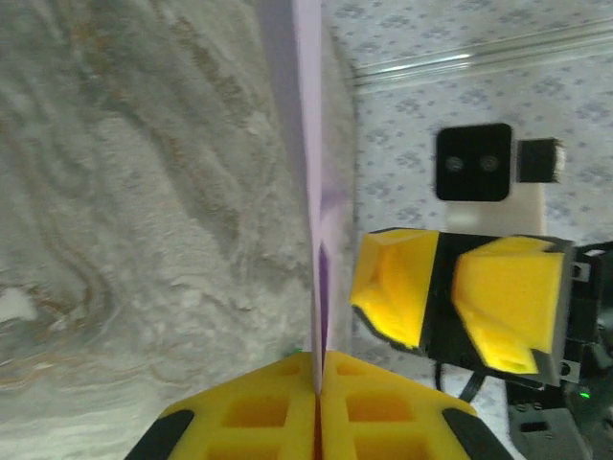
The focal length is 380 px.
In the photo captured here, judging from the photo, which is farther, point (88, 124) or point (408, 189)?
point (408, 189)

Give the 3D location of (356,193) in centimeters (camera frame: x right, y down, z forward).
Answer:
(9.3, -7.7, 77.1)

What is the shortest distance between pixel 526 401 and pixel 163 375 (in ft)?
0.835

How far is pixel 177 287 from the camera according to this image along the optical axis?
11.63 inches

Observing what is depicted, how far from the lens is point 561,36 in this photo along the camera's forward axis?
2.173 feet

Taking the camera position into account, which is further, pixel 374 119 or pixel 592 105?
pixel 374 119

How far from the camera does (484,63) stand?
2.356ft

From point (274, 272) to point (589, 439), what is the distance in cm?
31.2

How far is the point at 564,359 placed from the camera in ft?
0.544

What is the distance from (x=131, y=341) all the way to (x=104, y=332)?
0.078 ft

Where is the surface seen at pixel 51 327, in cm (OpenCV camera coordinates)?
(-14.4, 5.3, 20.5)

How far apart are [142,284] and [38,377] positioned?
0.265ft

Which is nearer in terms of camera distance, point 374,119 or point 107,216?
point 107,216

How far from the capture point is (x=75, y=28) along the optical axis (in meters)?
0.221

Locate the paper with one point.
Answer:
(306, 143)

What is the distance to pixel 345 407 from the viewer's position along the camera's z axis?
0.064 metres

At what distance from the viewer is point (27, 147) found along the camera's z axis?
0.643ft

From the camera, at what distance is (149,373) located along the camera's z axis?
0.268 meters
